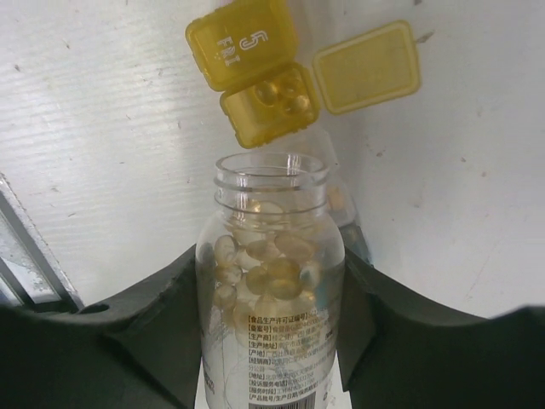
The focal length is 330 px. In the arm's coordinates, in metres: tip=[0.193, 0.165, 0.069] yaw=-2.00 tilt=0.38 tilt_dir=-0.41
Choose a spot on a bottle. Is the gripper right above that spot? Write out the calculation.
Bottle: pixel (271, 249)
Spot straight below the gripper: (270, 246)
Error right in the picture ≈ 0.001 m
Error up in the picture ≈ 0.034 m
Picture right, in the arm's axes = (cos(yaw), sin(yaw)) = (cos(-2.00), sin(-2.00)) = (-0.416, -0.909)
Picture up, in the arm's axes = (-sin(yaw), cos(yaw)) = (0.909, -0.416)
Move = error right × picture right + error up × picture up = 0.001 × (-0.416, -0.909) + 0.034 × (0.909, -0.416) = (0.030, -0.015) m
New position = tip + move = (0.193, 0.165) + (0.030, -0.015) = (0.223, 0.150) m
Length of the move = √(0.030² + (-0.015)²) = 0.034 m
Lined up (within 0.02 m)? 0.034 ≥ 0.02, so no
